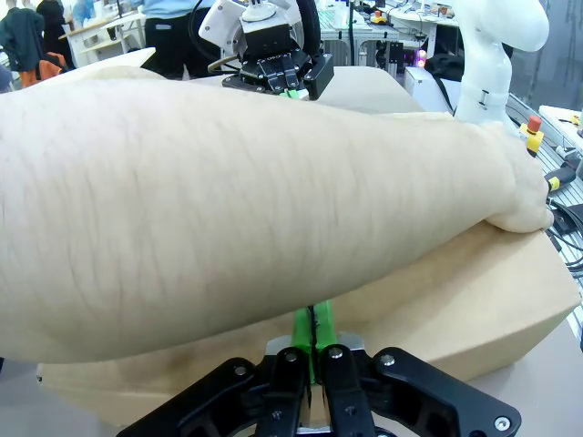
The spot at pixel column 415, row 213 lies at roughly 12.3 centimeters from the camera.
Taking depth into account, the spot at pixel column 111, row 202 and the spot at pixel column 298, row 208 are 5.3 centimeters apart.
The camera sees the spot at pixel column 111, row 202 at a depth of 7.6 centimeters.
